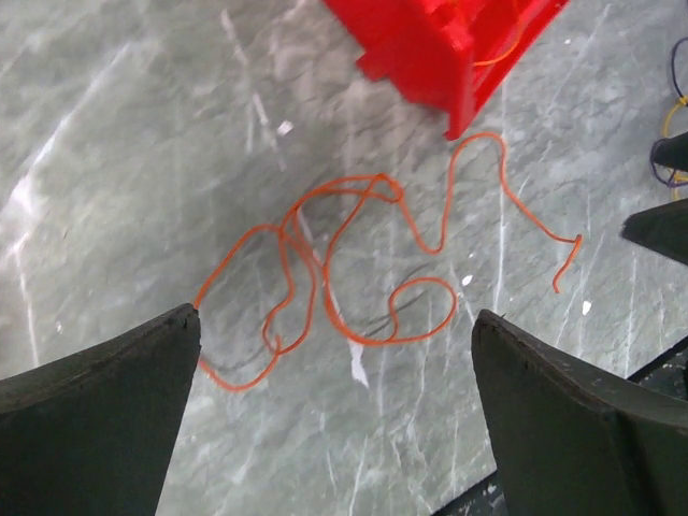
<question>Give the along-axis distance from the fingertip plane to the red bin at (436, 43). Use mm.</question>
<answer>approximately 109 millimetres</answer>
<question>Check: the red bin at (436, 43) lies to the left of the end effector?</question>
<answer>no</answer>
